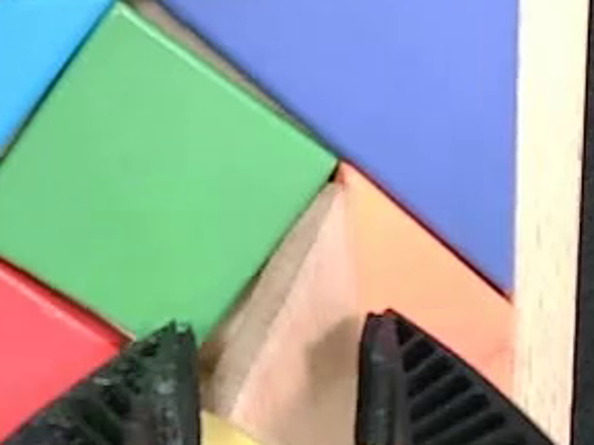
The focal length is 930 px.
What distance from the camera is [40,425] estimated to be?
0.345 feet

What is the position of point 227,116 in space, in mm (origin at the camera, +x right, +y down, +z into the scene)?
(-9, -14, 122)

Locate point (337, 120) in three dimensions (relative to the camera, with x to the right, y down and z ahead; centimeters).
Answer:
(0.5, -1.4, 12.8)

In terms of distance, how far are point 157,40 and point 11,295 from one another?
1.53 inches

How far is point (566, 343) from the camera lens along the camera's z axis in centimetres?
14.8

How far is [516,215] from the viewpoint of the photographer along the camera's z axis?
139 millimetres

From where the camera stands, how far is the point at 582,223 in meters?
0.15

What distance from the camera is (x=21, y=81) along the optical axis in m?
0.12

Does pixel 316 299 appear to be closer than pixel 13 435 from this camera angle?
No

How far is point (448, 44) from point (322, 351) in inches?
1.81

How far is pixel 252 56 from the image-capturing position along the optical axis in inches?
4.81

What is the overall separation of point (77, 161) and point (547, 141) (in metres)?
0.07

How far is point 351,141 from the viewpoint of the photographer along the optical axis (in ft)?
0.42

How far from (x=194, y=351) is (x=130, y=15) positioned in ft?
0.15

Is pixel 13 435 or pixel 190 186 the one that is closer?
pixel 13 435

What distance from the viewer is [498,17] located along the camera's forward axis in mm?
128

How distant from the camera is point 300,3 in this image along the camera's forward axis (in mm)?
122

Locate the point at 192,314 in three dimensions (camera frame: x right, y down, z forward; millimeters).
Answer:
(-14, 13, 129)

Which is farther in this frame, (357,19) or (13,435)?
(357,19)

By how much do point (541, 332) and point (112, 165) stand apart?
71 mm

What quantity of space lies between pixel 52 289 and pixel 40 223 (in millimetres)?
11
